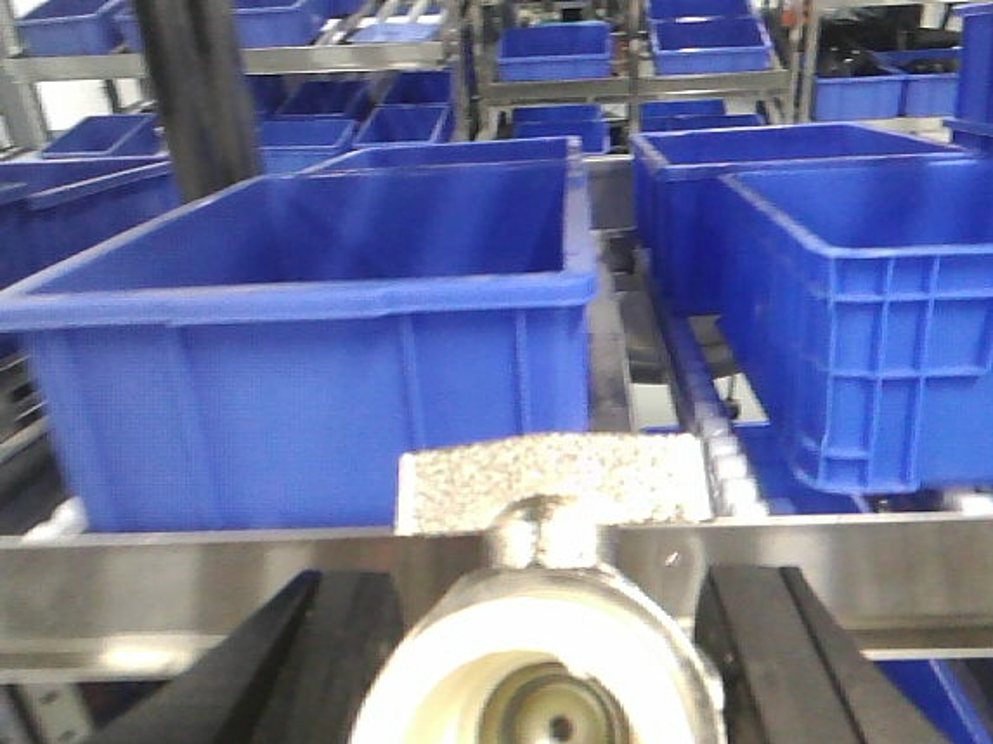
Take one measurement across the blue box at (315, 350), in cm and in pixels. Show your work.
Real span ≈ 31.8 cm
Opposite edges: (34, 369), (586, 332)
Span in the image = √((586 − 34)² + (369 − 332)²) = 553 px
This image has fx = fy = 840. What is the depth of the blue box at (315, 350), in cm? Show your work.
Depth = focal length × real span ÷ span in the image = 840 × 31.8 ÷ 553 = 48.3 cm
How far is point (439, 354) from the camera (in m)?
0.48
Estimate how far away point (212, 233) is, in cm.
75.0
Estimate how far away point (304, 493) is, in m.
0.52
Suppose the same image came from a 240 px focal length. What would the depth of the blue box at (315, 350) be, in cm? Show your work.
Depth = focal length × real span ÷ span in the image = 240 × 31.8 ÷ 553 = 13.8 cm
